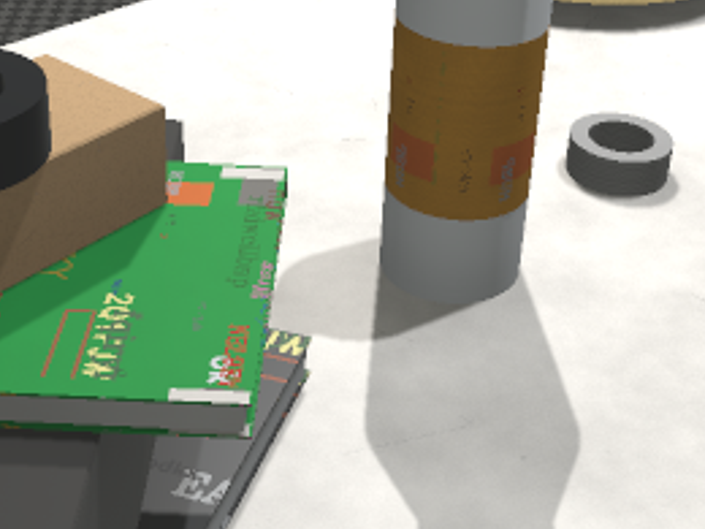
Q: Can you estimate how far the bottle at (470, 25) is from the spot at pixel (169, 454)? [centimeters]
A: 18.3 cm
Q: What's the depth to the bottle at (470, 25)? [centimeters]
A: 47.3 cm
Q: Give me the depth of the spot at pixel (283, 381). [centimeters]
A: 47.1 cm
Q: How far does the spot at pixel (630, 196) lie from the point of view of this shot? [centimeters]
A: 61.8 cm
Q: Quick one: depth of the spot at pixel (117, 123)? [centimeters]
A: 37.1 cm
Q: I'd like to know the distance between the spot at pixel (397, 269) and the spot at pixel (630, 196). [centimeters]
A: 13.8 cm
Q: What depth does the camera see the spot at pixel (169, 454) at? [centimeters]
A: 43.8 cm
